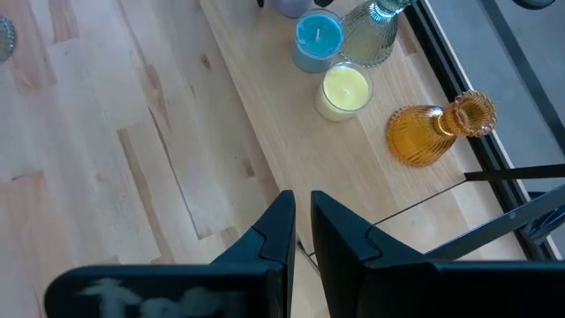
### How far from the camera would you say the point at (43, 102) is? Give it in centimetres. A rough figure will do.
The depth is 33 centimeters.

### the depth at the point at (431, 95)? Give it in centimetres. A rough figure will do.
Maybe 38 centimeters.

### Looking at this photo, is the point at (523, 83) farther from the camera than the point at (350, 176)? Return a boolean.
true

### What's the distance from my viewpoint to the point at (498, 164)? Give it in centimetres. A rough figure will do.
Roughly 35 centimeters from the viewpoint.

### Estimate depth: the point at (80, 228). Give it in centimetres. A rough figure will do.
The depth is 32 centimeters.

